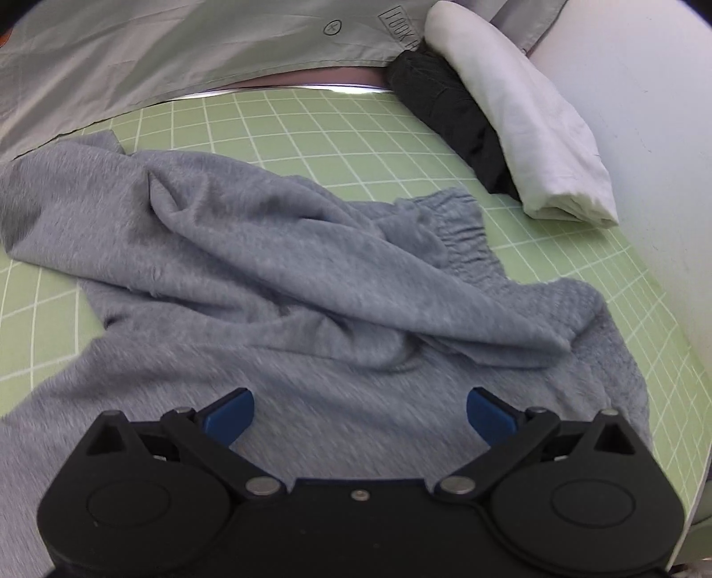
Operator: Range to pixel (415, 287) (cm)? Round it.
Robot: That's 18 cm.
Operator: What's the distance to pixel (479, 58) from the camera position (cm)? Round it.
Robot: Pixel (479, 58) sits about 28 cm away.
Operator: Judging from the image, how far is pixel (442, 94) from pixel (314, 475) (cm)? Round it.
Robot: 40 cm or so.
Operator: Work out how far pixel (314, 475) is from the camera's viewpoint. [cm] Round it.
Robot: Estimated at 13 cm.
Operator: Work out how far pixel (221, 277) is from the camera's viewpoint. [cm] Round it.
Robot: Maybe 18 cm.
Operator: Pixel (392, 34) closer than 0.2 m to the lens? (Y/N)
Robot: N
